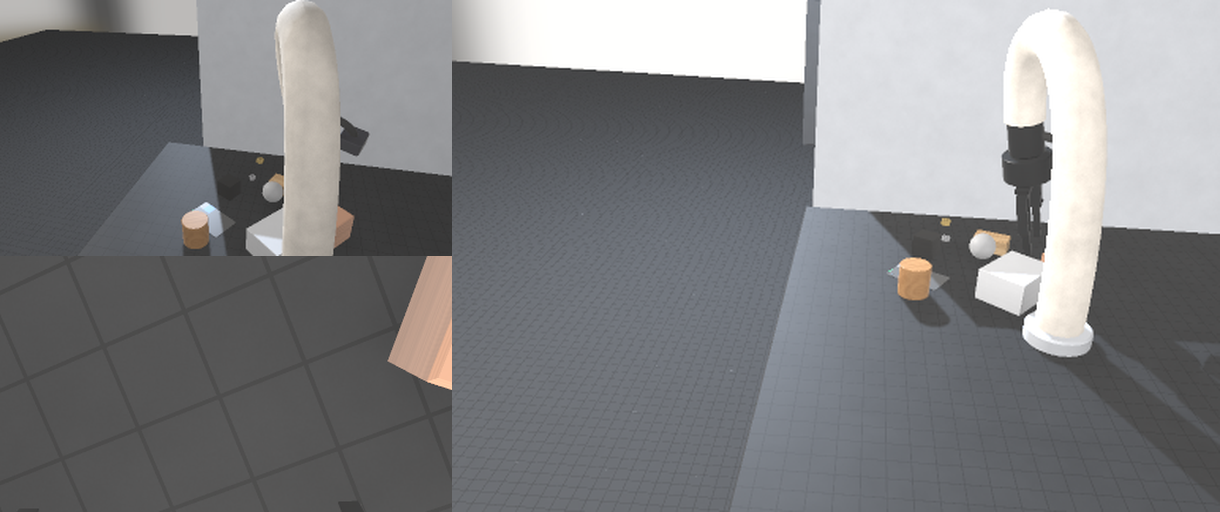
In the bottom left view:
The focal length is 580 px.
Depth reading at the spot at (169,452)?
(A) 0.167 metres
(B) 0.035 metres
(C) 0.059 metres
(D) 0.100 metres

(A)

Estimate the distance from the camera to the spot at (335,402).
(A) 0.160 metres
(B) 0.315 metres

(A)

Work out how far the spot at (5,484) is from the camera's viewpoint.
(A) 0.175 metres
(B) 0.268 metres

(A)

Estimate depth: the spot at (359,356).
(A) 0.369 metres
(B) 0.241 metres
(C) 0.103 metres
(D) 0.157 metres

(D)

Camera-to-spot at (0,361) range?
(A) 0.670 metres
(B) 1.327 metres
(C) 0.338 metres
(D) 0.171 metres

(D)

